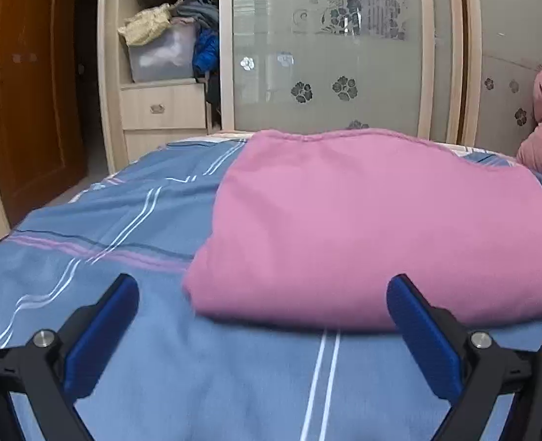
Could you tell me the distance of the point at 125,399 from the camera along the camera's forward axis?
0.597ft

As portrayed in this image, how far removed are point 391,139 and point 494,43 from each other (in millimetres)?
1012

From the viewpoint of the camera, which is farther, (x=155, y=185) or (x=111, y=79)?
(x=111, y=79)

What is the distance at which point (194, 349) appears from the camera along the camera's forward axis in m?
0.24

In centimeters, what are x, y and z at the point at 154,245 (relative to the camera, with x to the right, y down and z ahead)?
(-15.2, 3.5, 37.2)

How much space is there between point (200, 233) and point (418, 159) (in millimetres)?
315

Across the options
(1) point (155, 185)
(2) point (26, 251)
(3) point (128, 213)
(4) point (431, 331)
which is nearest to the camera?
(4) point (431, 331)

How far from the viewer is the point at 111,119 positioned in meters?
1.17

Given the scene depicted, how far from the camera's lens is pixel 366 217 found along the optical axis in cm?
30.2

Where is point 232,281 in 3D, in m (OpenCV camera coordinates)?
(-0.035, 0.056, 0.273)

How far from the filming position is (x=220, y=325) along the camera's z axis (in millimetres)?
270

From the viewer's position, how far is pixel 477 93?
92.8cm

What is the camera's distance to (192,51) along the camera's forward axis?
106.8 cm

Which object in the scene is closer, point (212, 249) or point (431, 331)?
point (431, 331)

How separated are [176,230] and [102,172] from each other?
2.06 metres

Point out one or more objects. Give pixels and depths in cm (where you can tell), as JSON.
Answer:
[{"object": "brown door", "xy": [25, 72], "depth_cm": 123.2}, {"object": "clear storage box", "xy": [162, 53]}, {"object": "wardrobe", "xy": [329, 22], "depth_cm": 91.1}, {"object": "folded pink garment", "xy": [384, 230], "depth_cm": 28.7}, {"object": "blue striped bedspread", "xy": [211, 392], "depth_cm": 20.3}]

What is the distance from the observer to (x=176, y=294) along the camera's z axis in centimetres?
27.9

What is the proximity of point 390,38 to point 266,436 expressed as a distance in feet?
3.87
